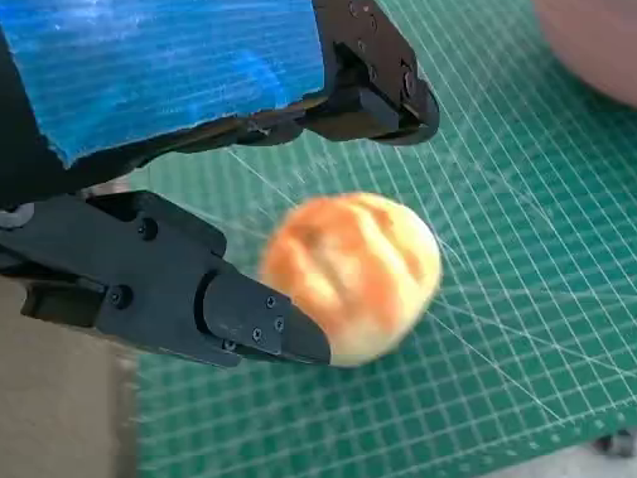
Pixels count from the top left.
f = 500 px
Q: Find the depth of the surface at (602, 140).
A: Around 27.7 centimeters.
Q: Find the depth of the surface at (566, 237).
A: Around 24.5 centimeters.
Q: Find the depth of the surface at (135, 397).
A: Around 21.7 centimeters.
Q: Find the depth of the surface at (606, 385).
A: Around 20.5 centimeters.
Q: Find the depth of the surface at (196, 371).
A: Around 22.2 centimeters.
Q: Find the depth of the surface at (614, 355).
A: Around 21.1 centimeters.
